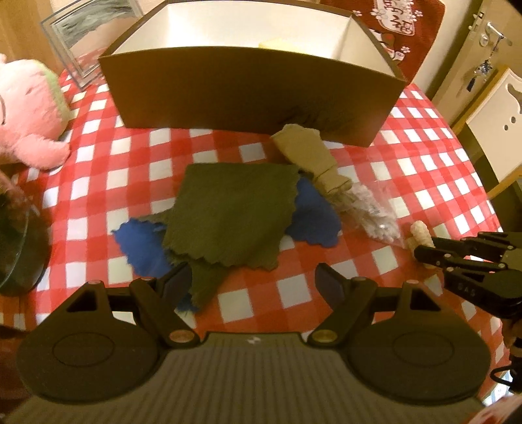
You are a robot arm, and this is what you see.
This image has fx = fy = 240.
How broad is the green cloth at pixel (231, 214)?
Something like 11.2 cm.

How far is the green cloth at pixel (231, 214) from me, looking through this camera?
Close to 21.9 cm.

Based on this photo, what's the distance between the green cloth at pixel (231, 214) and the blue cloth at pixel (316, 224)?
I get 8.5 cm.

How far from the camera would you say the red checked cloth at pixel (118, 174) is?
The depth is 26.3 cm.

